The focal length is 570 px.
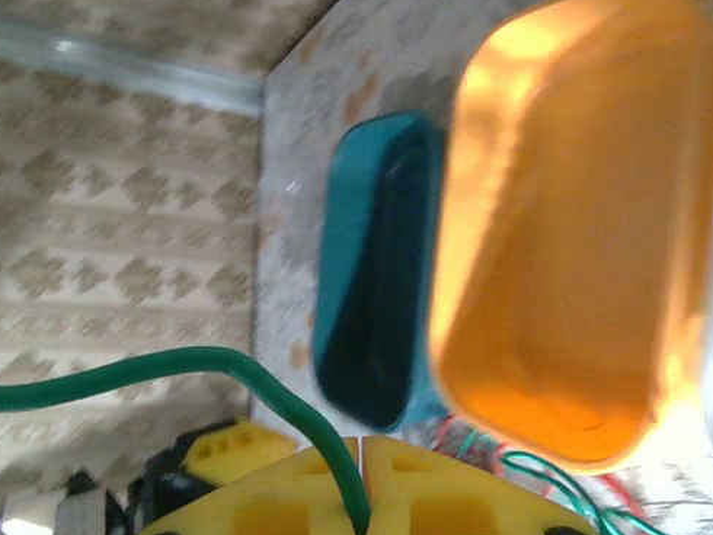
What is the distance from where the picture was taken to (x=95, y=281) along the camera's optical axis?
810 millimetres

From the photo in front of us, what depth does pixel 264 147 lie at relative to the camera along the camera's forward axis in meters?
0.87

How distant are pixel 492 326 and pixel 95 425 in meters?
0.63

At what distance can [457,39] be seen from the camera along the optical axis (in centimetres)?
47.8

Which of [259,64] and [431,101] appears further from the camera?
[259,64]

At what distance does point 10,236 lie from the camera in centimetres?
76.2

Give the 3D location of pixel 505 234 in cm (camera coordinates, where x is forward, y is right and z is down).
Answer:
(39.2, 10.3, -2.3)

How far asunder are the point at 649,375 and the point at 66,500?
0.991 ft

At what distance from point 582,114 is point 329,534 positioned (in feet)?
1.16

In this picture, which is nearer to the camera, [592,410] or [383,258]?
[592,410]

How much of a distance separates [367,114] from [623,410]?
1.301ft

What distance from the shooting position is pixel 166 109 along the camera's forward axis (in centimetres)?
88.7

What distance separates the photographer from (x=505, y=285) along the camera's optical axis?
395 millimetres

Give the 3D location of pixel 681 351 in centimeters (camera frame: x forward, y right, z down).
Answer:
(24.1, 13.8, 3.5)

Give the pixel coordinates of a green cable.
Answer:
(102, 381)

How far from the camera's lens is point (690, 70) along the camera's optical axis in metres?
0.30

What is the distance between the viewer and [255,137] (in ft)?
3.15

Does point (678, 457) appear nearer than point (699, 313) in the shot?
No
